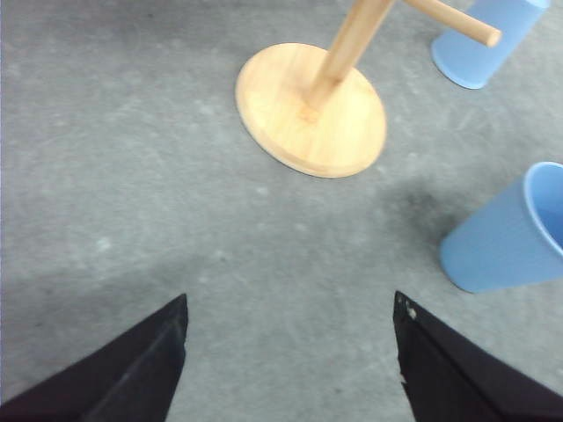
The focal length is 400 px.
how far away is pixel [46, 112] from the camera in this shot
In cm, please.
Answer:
30.0 cm.
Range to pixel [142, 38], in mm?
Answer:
361 mm.
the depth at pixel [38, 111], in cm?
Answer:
29.8 cm.
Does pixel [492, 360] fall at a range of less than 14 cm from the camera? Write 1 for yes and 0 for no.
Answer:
1
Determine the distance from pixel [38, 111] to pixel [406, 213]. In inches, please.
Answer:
12.5 in.
